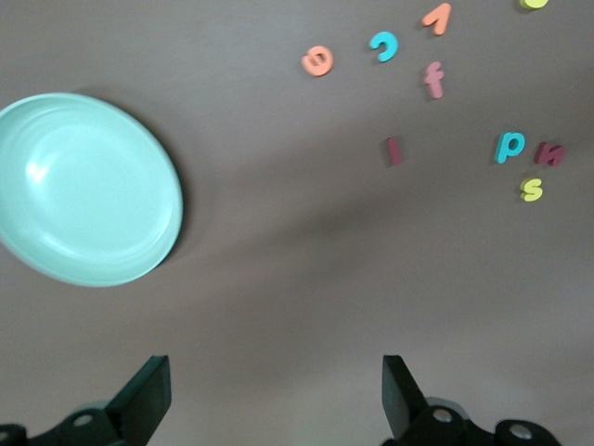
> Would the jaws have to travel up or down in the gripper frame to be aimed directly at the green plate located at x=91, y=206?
It's up in the gripper's frame.
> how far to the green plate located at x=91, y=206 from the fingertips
Distance is 311 mm.
